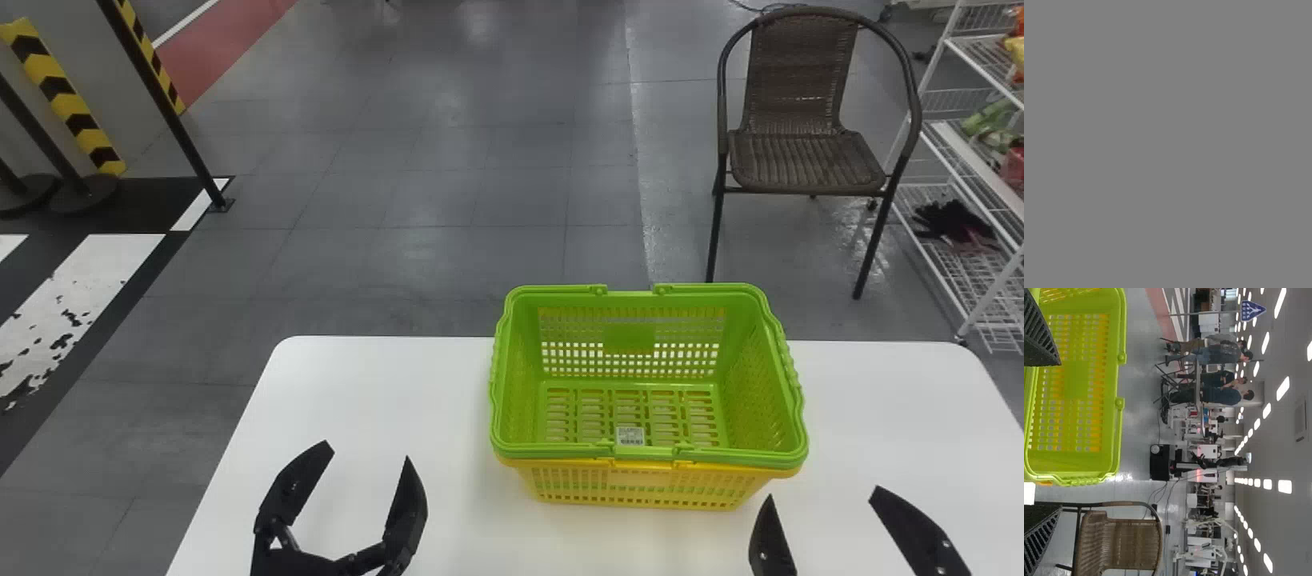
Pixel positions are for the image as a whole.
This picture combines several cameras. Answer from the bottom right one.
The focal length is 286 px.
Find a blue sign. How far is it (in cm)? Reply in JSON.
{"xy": [1252, 310], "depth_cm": 584.0}
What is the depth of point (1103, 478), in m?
0.468
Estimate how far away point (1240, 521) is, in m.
9.162
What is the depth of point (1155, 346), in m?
5.055
